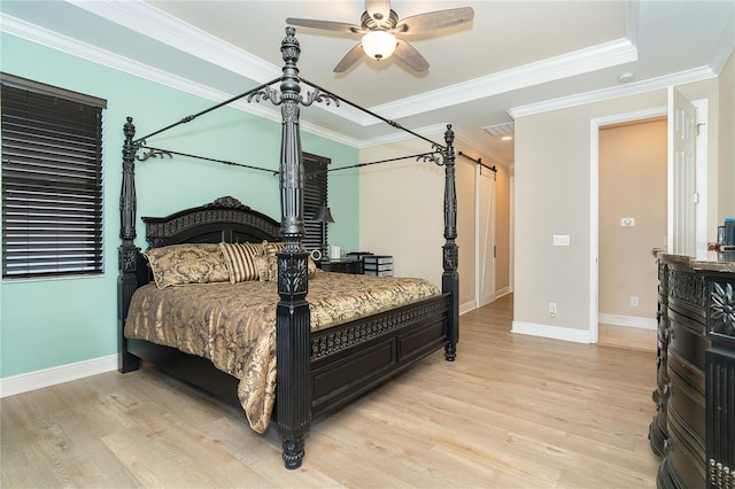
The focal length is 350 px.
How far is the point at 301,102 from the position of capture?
2025 millimetres

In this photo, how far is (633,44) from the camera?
3072mm

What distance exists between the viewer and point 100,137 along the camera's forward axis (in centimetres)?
304

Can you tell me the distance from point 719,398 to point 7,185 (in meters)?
4.13

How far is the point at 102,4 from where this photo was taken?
2.52 metres

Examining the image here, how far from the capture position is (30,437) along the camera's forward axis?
2.04m

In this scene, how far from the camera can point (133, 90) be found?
3.24 m

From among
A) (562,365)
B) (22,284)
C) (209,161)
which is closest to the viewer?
(22,284)

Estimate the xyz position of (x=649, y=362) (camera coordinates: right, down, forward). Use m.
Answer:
(2.65, 1.10, 3.32)

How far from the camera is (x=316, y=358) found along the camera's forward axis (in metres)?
1.98

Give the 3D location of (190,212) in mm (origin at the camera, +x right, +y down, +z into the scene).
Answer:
(-1785, -318, 3559)

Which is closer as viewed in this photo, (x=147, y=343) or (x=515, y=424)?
(x=515, y=424)

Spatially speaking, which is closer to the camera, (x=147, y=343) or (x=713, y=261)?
(x=713, y=261)

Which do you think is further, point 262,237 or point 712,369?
point 262,237

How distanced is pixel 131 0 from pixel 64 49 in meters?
0.76

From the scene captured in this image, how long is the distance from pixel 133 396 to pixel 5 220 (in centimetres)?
159

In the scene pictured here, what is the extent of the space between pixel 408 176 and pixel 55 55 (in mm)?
4077

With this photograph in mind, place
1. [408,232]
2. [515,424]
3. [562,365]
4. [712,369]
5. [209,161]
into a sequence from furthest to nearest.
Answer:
1. [408,232]
2. [209,161]
3. [562,365]
4. [515,424]
5. [712,369]

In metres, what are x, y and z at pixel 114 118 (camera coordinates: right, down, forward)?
(-2.24, -1.11, 3.12)

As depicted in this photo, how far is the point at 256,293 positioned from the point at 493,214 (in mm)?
5176

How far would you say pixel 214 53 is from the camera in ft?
10.6

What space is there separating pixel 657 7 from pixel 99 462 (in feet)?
14.6

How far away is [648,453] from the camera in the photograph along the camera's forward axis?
189 centimetres
